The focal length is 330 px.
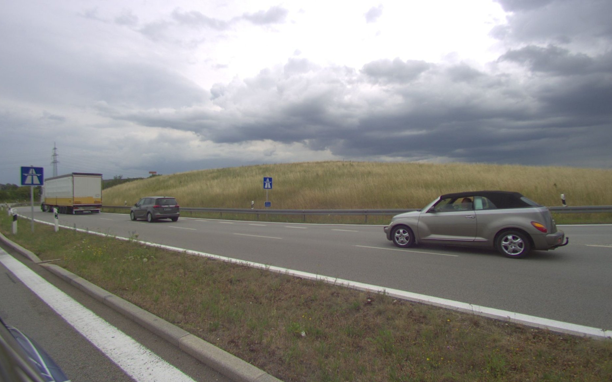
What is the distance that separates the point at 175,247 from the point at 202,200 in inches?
1055

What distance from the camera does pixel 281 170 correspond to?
163 feet

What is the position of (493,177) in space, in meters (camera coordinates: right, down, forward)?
(15.17, -1.04, 26.99)

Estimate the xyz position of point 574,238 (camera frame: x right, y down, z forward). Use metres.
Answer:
(5.41, 0.93, 6.76)

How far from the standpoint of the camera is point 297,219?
23877mm

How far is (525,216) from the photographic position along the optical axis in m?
7.22

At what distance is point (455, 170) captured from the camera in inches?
1386

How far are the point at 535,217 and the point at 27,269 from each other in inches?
423

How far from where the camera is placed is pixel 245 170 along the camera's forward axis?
5645 cm

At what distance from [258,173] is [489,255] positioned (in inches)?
1782

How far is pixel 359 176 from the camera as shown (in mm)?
37242

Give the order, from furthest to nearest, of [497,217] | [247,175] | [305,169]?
[247,175], [305,169], [497,217]

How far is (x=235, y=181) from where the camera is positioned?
146ft

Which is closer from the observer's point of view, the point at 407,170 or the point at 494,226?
the point at 494,226

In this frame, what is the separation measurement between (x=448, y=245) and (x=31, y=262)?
10008 millimetres

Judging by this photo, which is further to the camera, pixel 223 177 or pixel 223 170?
pixel 223 170

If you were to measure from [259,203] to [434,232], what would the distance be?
885 inches

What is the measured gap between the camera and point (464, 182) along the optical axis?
26.9m

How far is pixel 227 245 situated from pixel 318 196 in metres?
18.1

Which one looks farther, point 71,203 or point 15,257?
point 71,203

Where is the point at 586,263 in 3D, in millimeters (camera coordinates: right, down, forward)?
(5533, 1387, 6645)

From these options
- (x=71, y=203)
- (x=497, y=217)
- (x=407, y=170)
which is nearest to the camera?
(x=497, y=217)

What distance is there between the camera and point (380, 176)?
36.0 m
